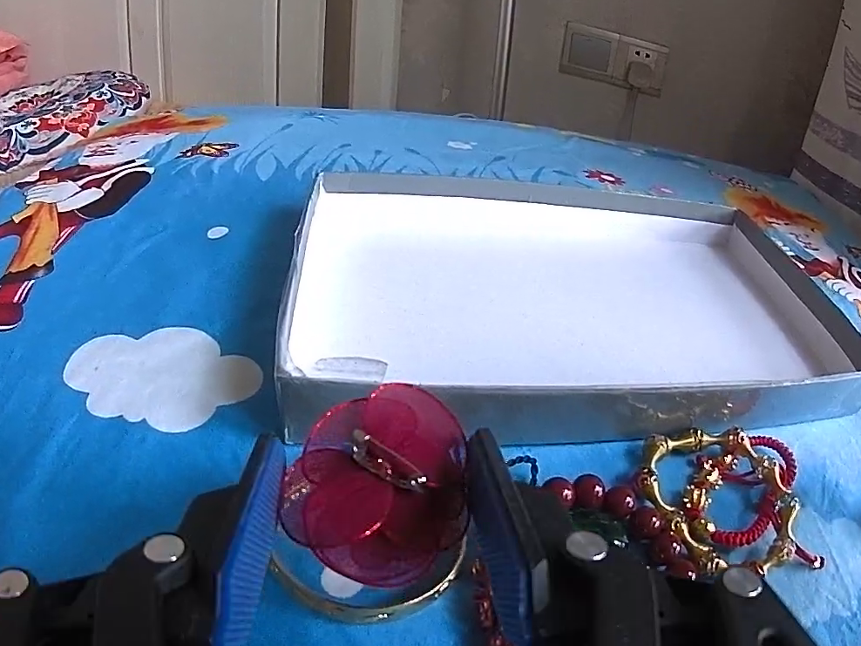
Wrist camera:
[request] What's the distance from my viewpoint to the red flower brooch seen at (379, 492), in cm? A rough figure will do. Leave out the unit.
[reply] 11
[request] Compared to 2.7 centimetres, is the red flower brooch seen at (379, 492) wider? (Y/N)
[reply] Y
